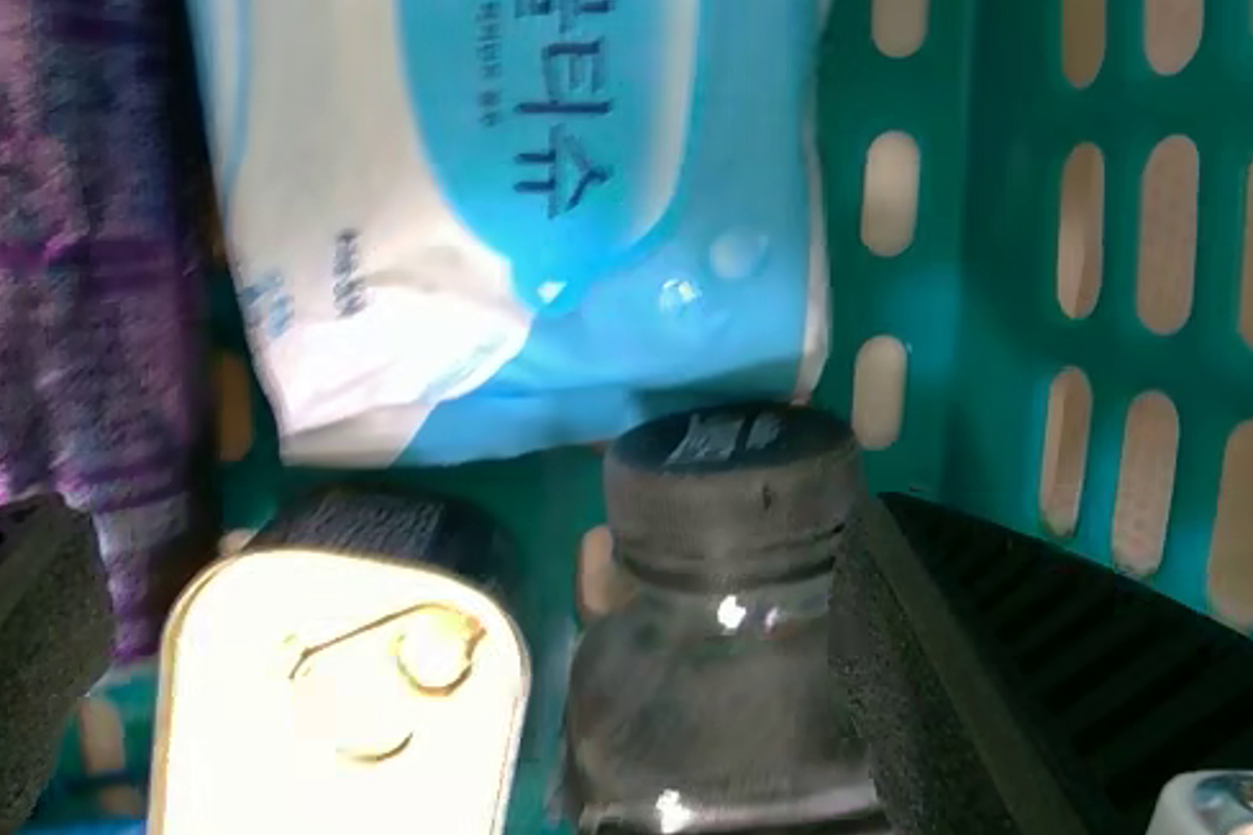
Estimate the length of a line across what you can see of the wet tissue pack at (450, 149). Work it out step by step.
Real span: about 9.2 cm
Endpoints: (213, 149), (813, 149)
Apparent span = 813 - 213 = 600 px
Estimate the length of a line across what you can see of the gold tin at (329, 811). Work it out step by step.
Real span: about 5.9 cm
Endpoints: (153, 798), (500, 825)
Apparent span = sqrt((500 - 153)^2 + (825 - 798)^2) = 348 px
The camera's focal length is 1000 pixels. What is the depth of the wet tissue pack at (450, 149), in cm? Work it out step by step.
Depth = focal length * real span / apparent span = 1000 * 9.2 / 600 = 15.3 cm
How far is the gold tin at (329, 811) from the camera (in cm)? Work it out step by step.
Depth = focal length * real span / apparent span = 1000 * 5.9 / 348 = 17.0 cm
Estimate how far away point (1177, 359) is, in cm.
14.8
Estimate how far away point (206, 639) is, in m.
0.160
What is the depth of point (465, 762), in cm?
16.6
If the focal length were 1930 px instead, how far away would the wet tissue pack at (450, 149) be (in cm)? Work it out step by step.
Depth = focal length * real span / apparent span = 1930 * 9.2 / 600 = 29.6 cm
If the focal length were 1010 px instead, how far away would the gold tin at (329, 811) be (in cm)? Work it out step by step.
Depth = focal length * real span / apparent span = 1010 * 5.9 / 348 = 17.1 cm
